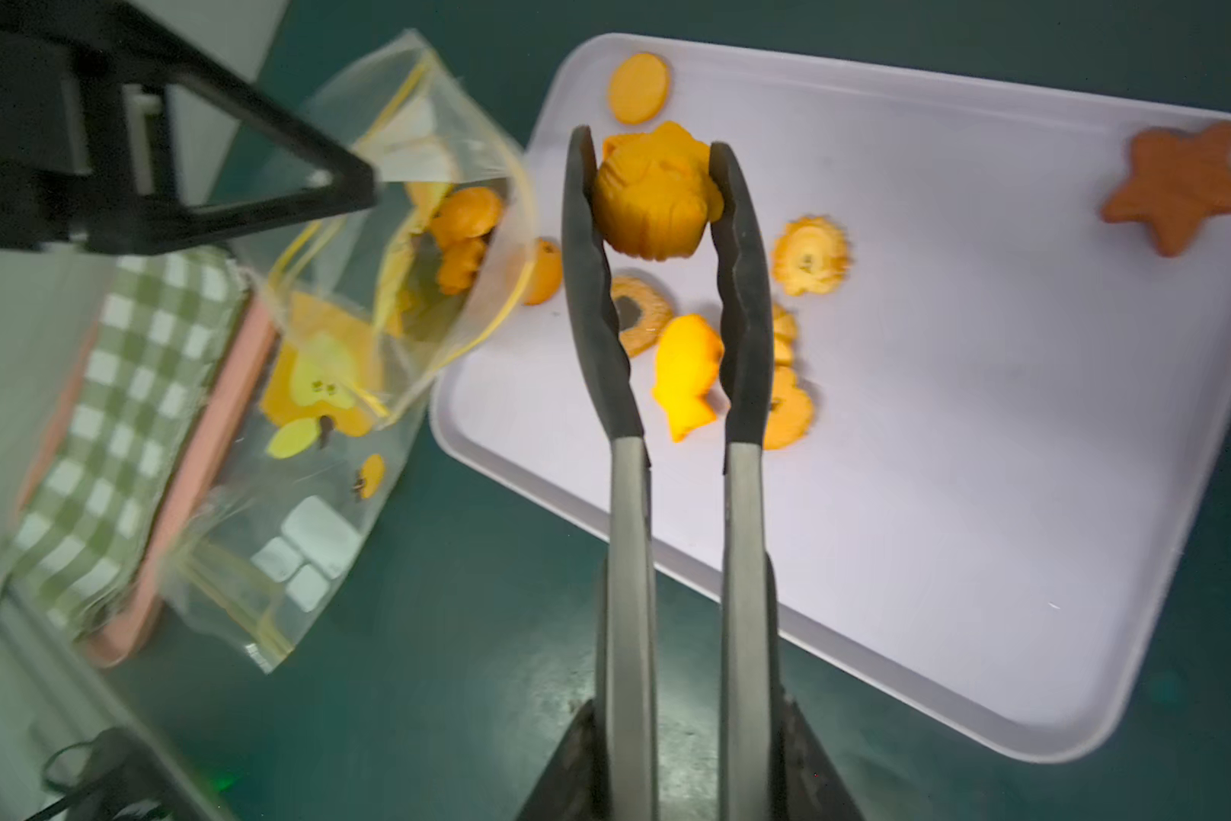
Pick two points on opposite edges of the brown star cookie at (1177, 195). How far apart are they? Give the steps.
Real span ≈ 5.0 cm
Opposite edges: (1157, 128), (1191, 241)
Span in pixels = sqrt((1191 - 1157)^2 + (241 - 128)^2) = 118 px
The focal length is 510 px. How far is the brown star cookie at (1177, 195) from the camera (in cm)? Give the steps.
Distance from the camera = focal length * real span / span in pixels = 510 * 5.0 / 118 = 21.6 cm
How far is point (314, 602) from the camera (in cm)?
33.8
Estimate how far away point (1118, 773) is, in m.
0.21
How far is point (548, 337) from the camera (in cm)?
32.6
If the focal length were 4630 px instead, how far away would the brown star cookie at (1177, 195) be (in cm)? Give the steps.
Distance from the camera = focal length * real span / span in pixels = 4630 * 5.0 / 118 = 196.2 cm
